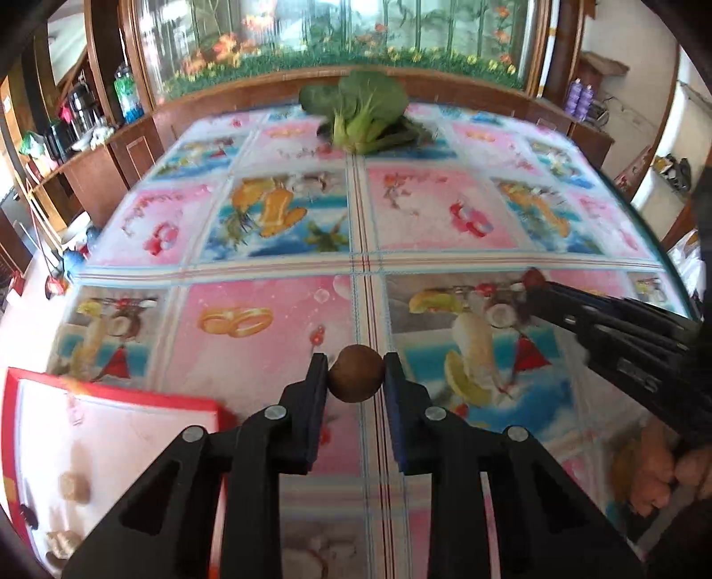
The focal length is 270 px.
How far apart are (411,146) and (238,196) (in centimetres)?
21.6

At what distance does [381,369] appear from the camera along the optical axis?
11.3 cm

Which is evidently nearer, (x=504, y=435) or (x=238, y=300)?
(x=504, y=435)

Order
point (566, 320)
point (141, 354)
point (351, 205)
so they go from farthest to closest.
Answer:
point (351, 205)
point (141, 354)
point (566, 320)

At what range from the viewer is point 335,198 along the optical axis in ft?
0.774

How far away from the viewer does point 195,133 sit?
0.354m

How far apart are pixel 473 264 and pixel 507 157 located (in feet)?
0.794

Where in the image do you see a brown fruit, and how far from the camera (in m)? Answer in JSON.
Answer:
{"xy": [356, 373], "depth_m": 0.110}

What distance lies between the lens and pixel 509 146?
33.0 centimetres

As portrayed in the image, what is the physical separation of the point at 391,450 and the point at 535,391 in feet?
0.316

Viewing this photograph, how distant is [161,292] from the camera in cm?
17.7

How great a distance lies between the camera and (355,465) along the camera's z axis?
0.386ft

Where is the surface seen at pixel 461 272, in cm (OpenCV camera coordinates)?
(7.8, -1.5, 18.7)

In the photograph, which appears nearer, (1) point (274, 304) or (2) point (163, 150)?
(1) point (274, 304)

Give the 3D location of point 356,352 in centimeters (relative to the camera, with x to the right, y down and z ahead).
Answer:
(0.1, 2.4, 11.2)

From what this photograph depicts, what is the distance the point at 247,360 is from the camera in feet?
0.490

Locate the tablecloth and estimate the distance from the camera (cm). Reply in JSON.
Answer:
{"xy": [276, 329], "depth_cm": 16.2}

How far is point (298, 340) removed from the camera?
0.158 meters

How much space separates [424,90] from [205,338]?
117.8cm
